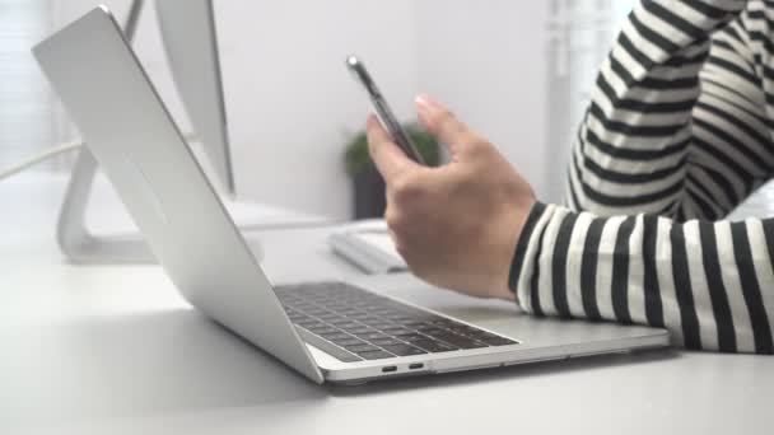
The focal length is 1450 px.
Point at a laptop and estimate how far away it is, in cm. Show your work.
Position in the image: (237, 276)
Edges: (38, 57), (649, 347)
Span in the image = √((649 − 38)² + (347 − 57)²) = 676 px
True span ≈ 34.1 cm
Depth = focal length × true span ÷ span in the image = 1450 × 34.1 ÷ 676 = 73.1 cm
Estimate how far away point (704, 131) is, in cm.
109.7
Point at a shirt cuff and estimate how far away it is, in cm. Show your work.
Position in the image: (523, 244)
Edges: (509, 288), (539, 202)
Span in the image = √((539 − 509)² + (288 − 202)²) = 91 px
True span ≈ 5.1 cm
Depth = focal length × true span ÷ span in the image = 1450 × 5.1 ÷ 91 = 81.3 cm
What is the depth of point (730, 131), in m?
1.096
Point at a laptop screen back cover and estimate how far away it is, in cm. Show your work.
Position in the image: (166, 183)
Edges: (64, 28), (318, 382)
Span in the image = √((318 − 64)² + (382 − 28)²) = 436 px
True span ≈ 21.8 cm
Depth = focal length × true span ÷ span in the image = 1450 × 21.8 ÷ 436 = 72.5 cm
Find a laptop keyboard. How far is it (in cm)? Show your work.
Position in the image: (374, 323)
Edges: (283, 305), (514, 344)
Span in the image = √((514 − 283)² + (344 − 305)²) = 234 px
True span ≈ 12.5 cm
Depth = focal length × true span ÷ span in the image = 1450 × 12.5 ÷ 234 = 77.5 cm
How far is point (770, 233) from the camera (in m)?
0.775
